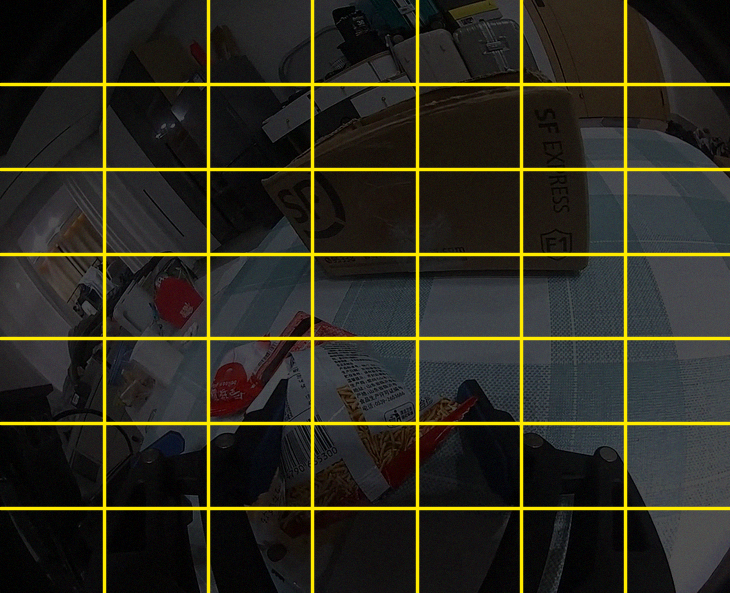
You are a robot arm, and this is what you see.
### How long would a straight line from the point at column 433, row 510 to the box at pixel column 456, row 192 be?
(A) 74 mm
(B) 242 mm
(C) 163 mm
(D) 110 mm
(C) 163 mm

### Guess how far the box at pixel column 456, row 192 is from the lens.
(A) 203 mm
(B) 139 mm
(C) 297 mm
(B) 139 mm

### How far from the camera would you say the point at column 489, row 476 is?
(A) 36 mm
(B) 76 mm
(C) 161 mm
(B) 76 mm

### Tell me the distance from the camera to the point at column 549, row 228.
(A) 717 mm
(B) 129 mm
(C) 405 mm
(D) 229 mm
(B) 129 mm

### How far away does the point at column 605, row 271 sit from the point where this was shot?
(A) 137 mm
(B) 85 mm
(A) 137 mm

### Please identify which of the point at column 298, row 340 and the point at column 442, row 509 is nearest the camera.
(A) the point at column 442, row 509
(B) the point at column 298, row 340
(A) the point at column 442, row 509

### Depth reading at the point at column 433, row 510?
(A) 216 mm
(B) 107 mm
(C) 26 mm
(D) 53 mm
(B) 107 mm

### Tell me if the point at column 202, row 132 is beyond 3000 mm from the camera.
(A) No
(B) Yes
(A) No

